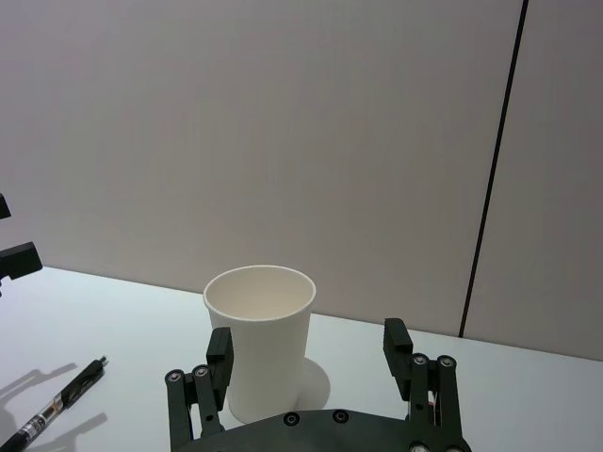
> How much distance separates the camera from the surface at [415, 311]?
approximately 0.421m
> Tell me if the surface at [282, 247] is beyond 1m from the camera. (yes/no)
no
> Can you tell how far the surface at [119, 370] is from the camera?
approximately 0.373m
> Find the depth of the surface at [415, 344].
approximately 0.408m
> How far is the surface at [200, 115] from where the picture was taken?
approximately 0.417m
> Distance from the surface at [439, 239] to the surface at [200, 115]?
approximately 0.295m
